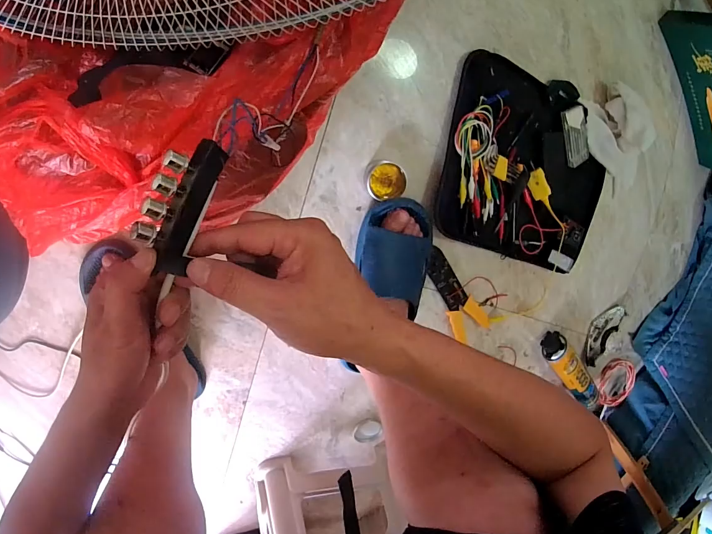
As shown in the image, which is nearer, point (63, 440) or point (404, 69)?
point (63, 440)

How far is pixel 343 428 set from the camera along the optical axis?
0.679 m

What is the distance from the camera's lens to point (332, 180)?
0.499m

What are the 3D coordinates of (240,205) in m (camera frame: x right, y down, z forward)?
(-0.125, -0.070, 0.402)

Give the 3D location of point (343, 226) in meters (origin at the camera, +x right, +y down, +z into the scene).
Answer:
(-0.017, -0.056, 0.528)

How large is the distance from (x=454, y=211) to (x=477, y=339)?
0.871 feet

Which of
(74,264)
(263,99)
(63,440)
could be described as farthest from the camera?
(74,264)

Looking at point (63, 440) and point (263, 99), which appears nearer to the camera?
point (63, 440)

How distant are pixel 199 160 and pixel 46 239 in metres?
0.240

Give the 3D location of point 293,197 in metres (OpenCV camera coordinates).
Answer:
(-0.081, -0.093, 0.495)

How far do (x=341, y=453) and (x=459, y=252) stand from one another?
0.463 meters

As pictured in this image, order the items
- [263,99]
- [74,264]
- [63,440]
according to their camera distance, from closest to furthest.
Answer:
[63,440] → [263,99] → [74,264]

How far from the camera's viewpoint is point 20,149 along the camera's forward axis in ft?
0.796

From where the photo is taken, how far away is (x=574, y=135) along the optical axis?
0.536m

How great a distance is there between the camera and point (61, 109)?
0.741 ft

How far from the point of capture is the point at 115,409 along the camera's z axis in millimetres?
209

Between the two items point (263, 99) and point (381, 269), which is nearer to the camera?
point (263, 99)

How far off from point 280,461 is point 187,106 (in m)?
0.651

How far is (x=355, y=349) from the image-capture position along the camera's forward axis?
0.224 meters

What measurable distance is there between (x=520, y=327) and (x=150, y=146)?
0.693m

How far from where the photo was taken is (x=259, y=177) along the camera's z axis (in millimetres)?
384

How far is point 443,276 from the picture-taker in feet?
1.956

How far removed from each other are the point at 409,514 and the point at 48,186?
0.485m
